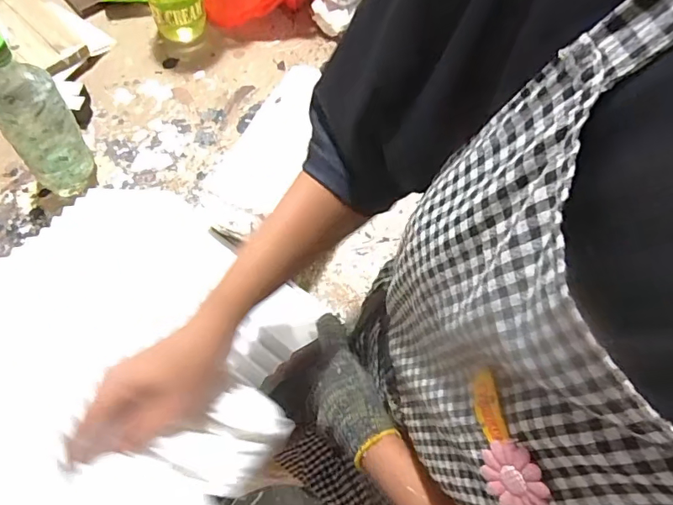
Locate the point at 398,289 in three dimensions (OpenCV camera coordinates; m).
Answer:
(0.042, 0.027, 0.336)

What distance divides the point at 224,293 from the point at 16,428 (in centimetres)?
26.4

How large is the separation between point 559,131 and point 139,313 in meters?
0.47

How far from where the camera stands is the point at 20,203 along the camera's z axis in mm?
603

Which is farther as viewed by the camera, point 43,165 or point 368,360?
point 43,165

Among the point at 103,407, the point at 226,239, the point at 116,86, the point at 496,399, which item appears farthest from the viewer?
the point at 116,86

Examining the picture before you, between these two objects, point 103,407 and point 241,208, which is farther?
point 241,208

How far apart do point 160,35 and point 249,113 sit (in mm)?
213

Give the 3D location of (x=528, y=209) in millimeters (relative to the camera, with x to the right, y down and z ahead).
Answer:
(80, -17, 212)

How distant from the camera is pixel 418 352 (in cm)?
34.4

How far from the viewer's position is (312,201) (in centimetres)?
37.9

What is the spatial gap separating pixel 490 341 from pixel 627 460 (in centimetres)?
6.9

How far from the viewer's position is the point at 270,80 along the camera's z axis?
28.57 inches

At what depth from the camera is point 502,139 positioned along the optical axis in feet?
0.79

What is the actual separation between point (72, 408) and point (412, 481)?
336mm

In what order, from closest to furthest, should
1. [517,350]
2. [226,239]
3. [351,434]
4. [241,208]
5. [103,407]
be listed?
1. [517,350]
2. [103,407]
3. [351,434]
4. [241,208]
5. [226,239]

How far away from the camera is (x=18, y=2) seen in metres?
0.70

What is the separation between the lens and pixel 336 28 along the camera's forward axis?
0.75 meters

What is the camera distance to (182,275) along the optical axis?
566 mm

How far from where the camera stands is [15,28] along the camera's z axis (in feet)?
2.23

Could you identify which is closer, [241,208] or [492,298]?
[492,298]

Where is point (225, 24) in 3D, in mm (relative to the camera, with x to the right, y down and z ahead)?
(-174, -350, 758)

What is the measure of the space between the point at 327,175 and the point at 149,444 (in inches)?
9.31
